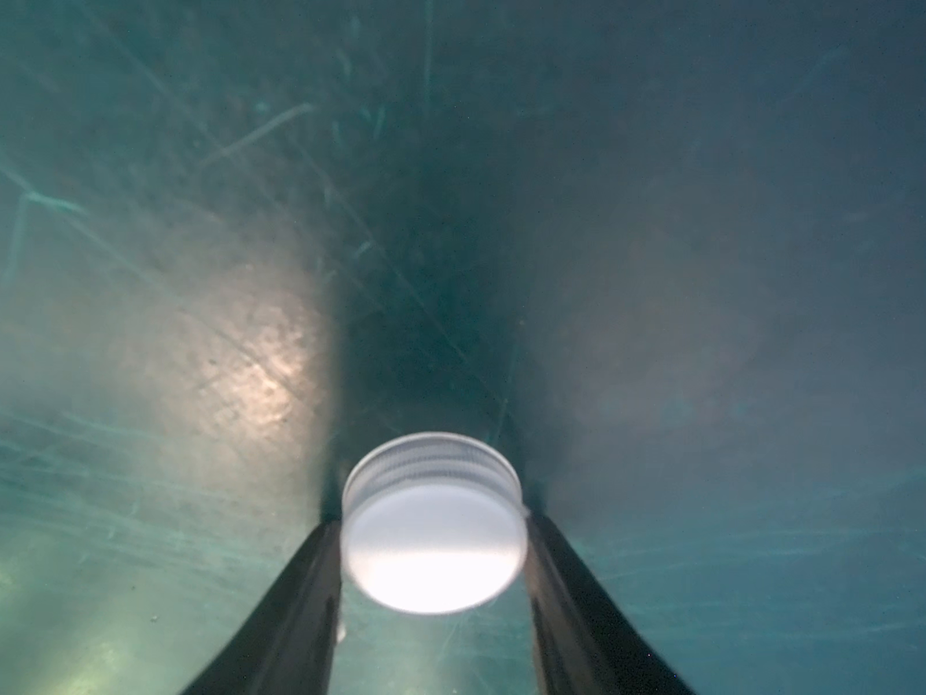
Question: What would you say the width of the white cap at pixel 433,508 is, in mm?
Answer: 36 mm

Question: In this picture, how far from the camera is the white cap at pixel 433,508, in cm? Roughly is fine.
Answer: 7 cm

